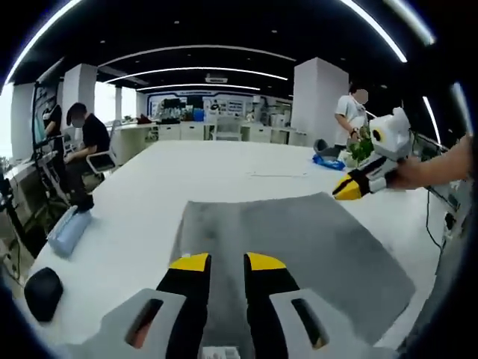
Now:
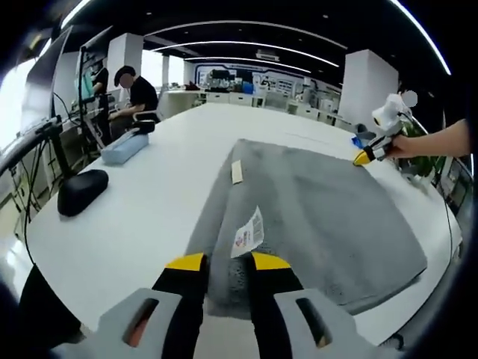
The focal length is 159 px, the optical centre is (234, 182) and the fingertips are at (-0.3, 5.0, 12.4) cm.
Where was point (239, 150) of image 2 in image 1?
[189, 225]
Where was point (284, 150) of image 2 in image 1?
[242, 210]
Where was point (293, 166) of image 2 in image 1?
[253, 229]
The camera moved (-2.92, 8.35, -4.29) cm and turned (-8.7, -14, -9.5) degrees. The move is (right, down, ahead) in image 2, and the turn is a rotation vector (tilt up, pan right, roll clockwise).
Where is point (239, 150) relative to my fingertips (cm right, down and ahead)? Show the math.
Match in image 1: (189, 225)
Lens distortion: small
Corrected for the turn = (189, 225) rotated by (8.7, 14, 9.5) degrees = (225, 194)
Disparity in y = 194 − 150 = 44 px
Pixels from centre = 194 − 182 = 12 px
Depth = (focal length × move down − pixels from centre × move ahead) / disparity = (159 × 8.35 − 12 × (-4.29)) / 44 = (1327.65 − (-51.48)) / 44 = 1379.13 / 44 = 31.3 cm
Right of the camera = (x − centre x) × depth / focal length = (239 − 234) × 31.3 / 159 = 1.0 cm
Down from the camera = (y − centre y) × depth / focal length = (150 − 182) × 31.3 / 159 = -6.3 cm
From the fingertips = (right, down, depth) − fingertips = (1.0, -6.3, 31.3) − (-0.3, 5.0, 12.4) = (1.3, -11.3, 18.9) cm
Between the fingers? no
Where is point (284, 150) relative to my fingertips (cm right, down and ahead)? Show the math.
Match in image 1: (242, 210)
Lens distortion: small
Corrected for the turn = (242, 210) rotated by (8.7, 14, 9.5) degrees = (279, 190)
Disparity in y = 190 − 150 = 40 px
Pixels from centre = 190 − 182 = 8 px
Depth = (focal length × move down − pixels from centre × move ahead) / disparity = (159 × 8.35 − 8 × (-4.29)) / 40 = (1327.65 − (-34.32)) / 40 = 1361.97 / 40 = 34.0 cm
Right of the camera ≈ 11.5 cm
Down from the camera ≈ -7.1 cm
From the fingertips = (right, down, depth) − fingertips = (11.5, -7.1, 34.0) − (-0.3, 5.0, 12.4) = (11.8, -12.1, 21.6) cm
Between the fingers? no
